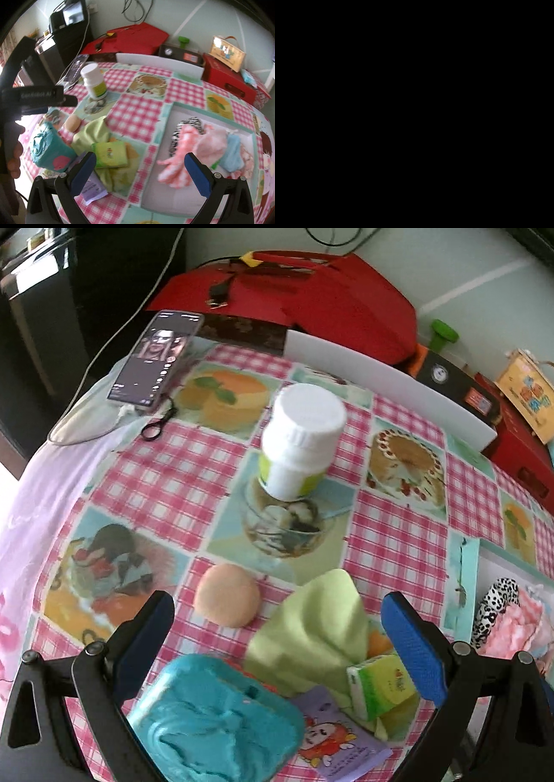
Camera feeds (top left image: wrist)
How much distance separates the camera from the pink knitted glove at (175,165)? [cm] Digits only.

13.7

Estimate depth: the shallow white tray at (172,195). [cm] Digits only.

15.3

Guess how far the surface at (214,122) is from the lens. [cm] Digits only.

22.7

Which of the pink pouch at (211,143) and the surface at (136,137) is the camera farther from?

surface at (136,137)

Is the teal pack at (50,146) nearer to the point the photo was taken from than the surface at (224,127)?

yes

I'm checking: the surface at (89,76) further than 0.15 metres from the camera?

yes

